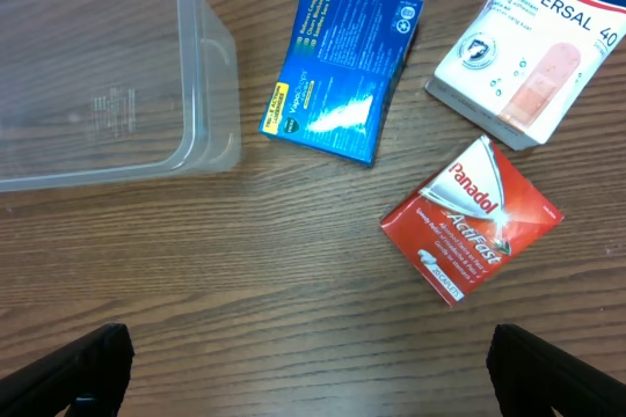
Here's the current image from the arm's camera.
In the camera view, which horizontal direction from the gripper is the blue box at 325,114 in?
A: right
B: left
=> A: right
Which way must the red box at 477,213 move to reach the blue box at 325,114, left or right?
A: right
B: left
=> B: left
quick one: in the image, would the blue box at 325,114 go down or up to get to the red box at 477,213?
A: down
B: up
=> A: down
